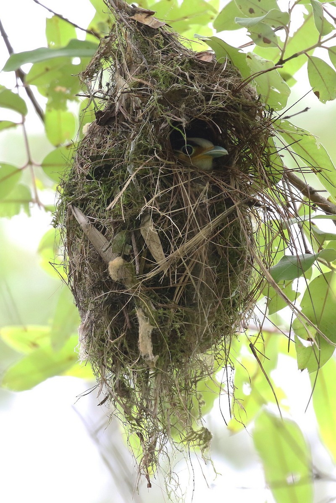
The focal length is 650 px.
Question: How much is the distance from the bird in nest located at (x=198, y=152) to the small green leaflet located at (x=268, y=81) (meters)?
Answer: 0.059 m

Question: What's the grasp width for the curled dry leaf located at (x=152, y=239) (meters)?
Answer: 0.008 m

